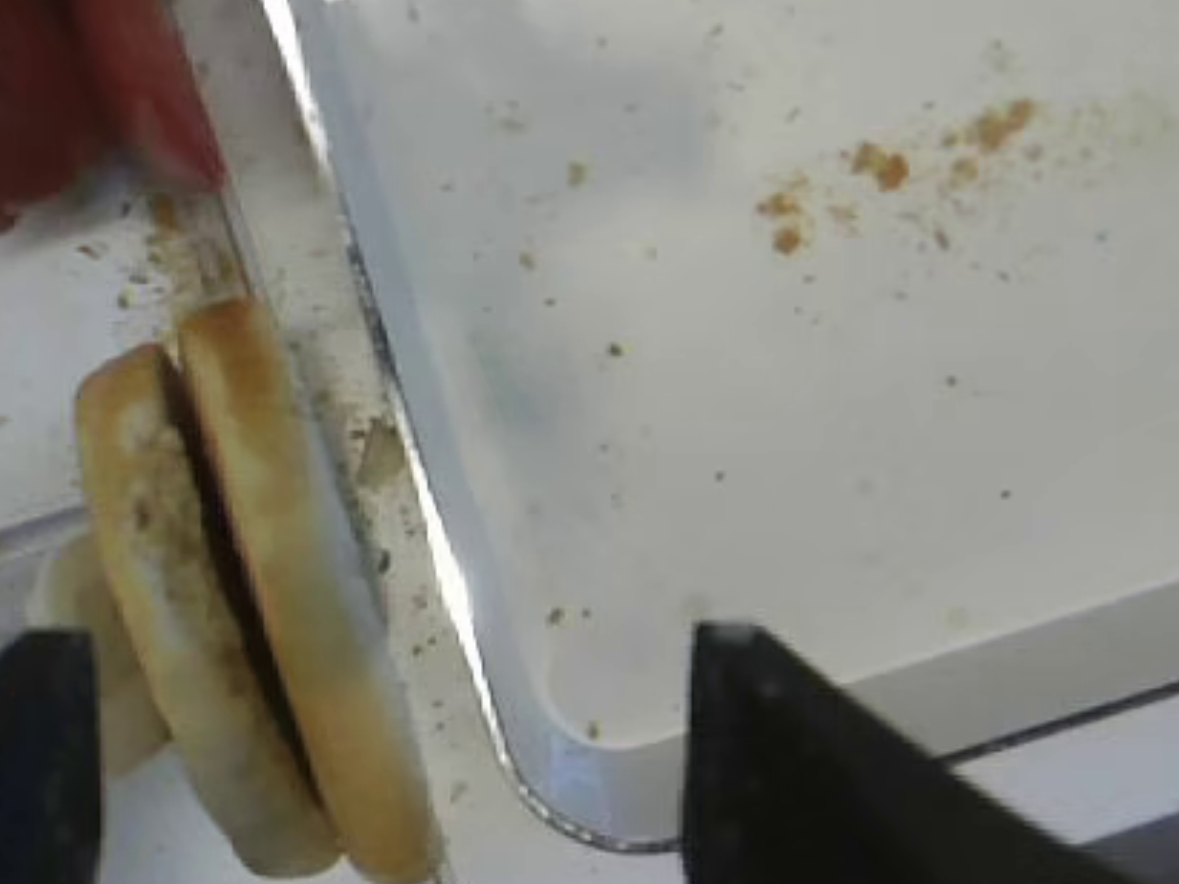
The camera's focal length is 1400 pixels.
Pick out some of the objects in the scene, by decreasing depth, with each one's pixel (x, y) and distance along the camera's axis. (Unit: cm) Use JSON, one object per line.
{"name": "toasted bread slice", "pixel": [70, 592], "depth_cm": 21.5}
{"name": "toasted bread slice", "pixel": [170, 572], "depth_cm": 19.0}

